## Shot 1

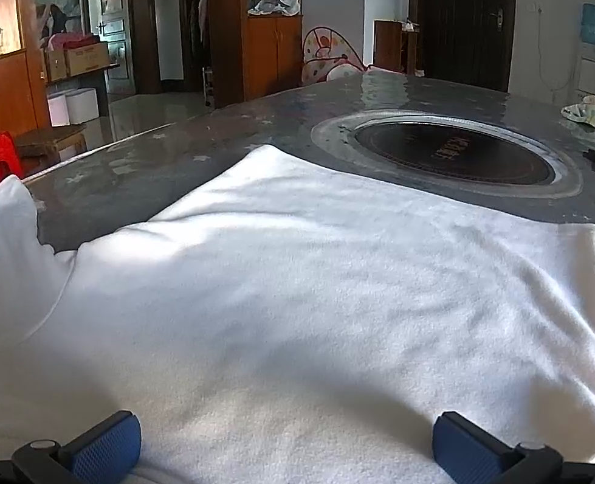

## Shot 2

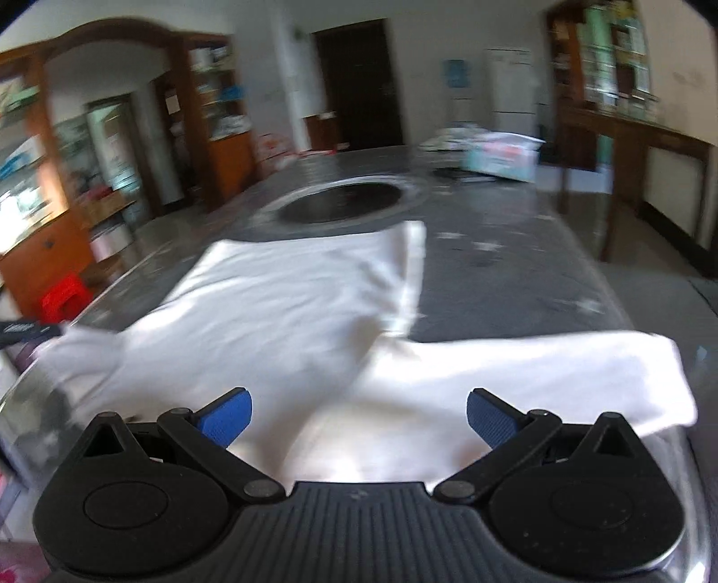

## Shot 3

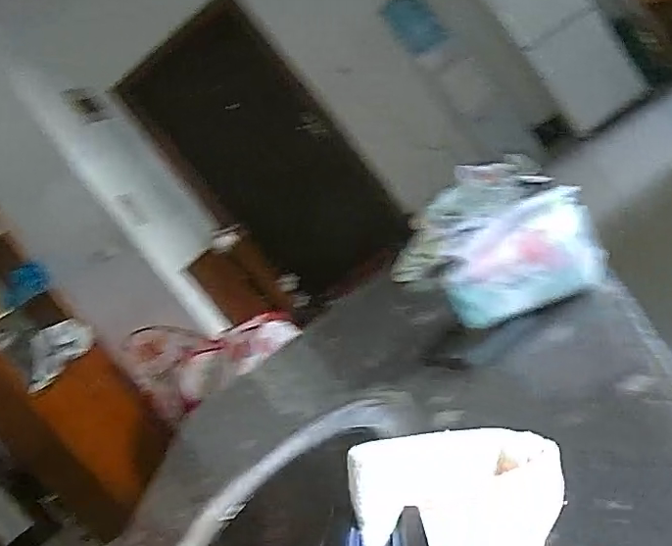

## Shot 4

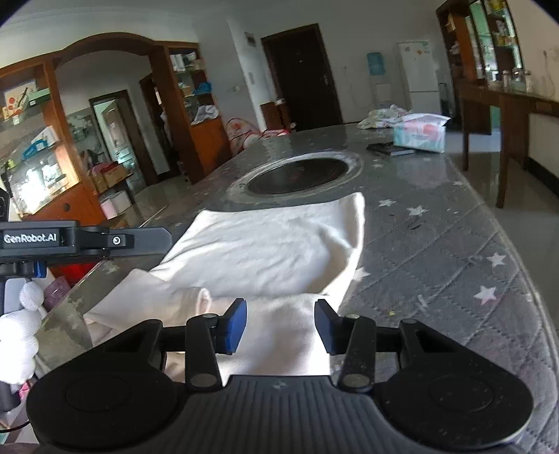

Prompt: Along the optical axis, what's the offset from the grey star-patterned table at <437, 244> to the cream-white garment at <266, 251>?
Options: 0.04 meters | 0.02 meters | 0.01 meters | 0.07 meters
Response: 0.07 meters

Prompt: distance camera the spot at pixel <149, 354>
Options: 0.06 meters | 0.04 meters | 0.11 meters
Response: 0.06 meters

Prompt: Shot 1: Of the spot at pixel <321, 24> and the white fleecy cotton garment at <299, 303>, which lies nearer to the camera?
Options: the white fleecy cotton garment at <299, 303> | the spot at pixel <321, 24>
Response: the white fleecy cotton garment at <299, 303>

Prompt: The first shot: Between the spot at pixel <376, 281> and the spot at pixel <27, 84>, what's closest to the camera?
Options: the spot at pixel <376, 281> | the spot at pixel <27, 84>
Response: the spot at pixel <376, 281>

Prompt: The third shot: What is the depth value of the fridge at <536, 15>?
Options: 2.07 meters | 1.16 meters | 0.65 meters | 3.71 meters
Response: 3.71 meters

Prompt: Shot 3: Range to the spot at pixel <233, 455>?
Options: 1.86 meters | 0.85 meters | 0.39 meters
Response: 0.85 meters

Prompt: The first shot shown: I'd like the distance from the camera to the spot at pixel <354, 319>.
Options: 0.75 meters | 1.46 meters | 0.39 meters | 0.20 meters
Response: 0.20 meters

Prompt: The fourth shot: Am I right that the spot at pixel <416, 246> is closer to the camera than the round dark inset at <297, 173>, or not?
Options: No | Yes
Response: Yes

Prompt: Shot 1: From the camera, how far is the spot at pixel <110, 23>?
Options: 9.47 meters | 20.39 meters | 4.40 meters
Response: 4.40 meters

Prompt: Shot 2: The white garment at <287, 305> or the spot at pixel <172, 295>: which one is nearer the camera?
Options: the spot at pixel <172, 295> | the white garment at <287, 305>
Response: the white garment at <287, 305>

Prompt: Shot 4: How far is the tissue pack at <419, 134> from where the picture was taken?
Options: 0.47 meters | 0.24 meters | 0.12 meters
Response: 0.47 meters

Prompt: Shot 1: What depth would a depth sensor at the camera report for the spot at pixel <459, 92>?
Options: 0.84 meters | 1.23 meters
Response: 0.84 meters

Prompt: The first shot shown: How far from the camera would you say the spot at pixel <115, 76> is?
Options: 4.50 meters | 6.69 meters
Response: 4.50 meters

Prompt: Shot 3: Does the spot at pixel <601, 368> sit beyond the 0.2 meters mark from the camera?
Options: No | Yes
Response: Yes

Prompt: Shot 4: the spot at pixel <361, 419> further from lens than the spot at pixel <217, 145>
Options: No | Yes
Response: No

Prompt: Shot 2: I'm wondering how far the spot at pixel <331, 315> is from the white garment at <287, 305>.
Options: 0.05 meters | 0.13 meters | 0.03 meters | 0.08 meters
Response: 0.05 meters

